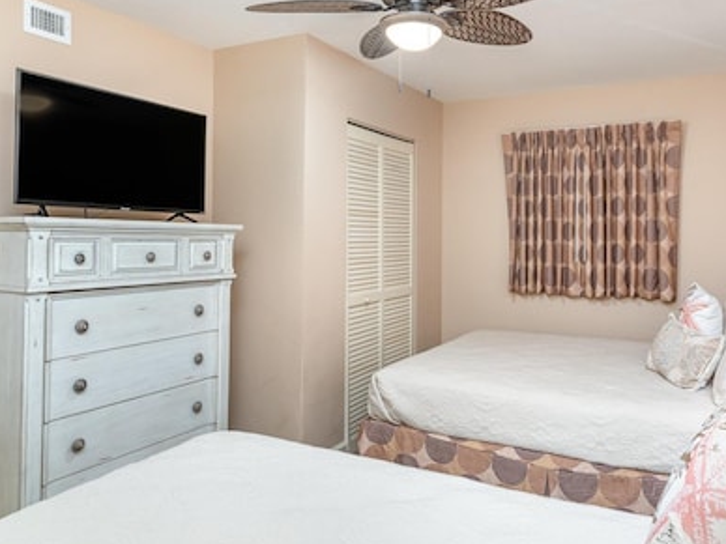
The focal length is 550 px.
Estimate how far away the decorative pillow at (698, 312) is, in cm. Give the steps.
Edges: (697, 283), (697, 334)
True size ≈ 24.3 cm
Size in the image = 334 - 283 = 51 px
Distance from the camera = focal length × true size / size in the image = 550 × 24.3 / 51 = 262.1 cm
